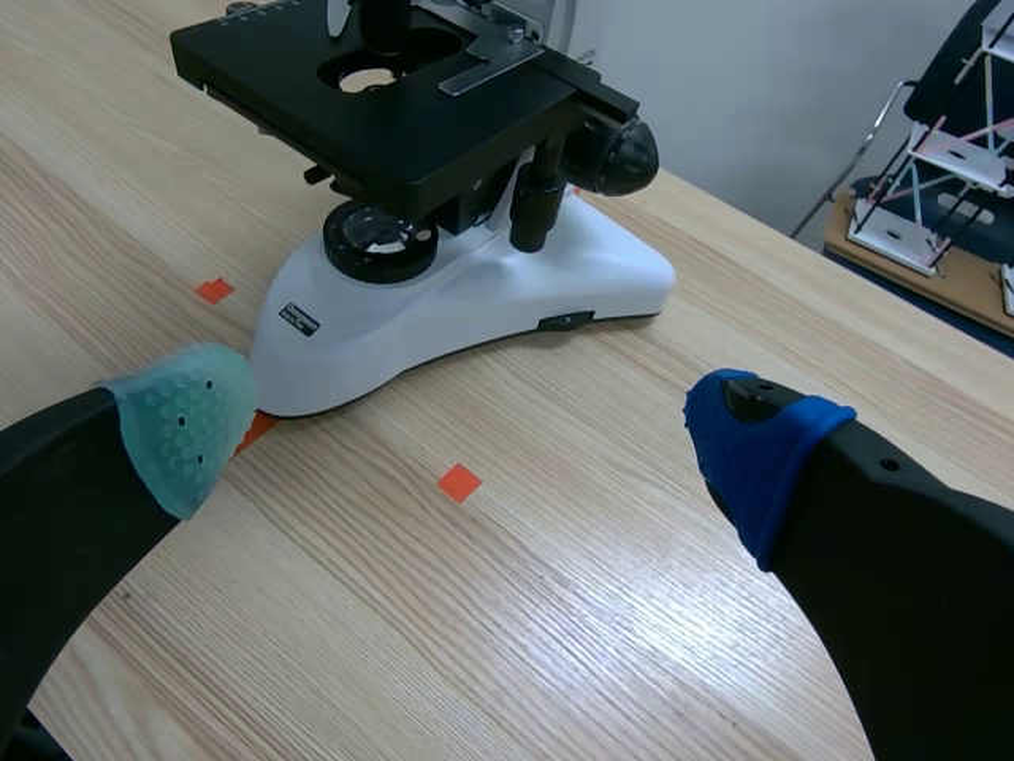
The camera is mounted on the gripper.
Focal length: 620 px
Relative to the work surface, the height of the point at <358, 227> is 8.7 centimeters.
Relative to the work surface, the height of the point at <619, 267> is 4.8 centimeters.
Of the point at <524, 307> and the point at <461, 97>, the point at <524, 307> is lower.
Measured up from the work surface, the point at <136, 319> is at 0.0 centimeters.
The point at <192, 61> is 18.1 centimeters above the work surface.
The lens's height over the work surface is 32.6 centimeters.
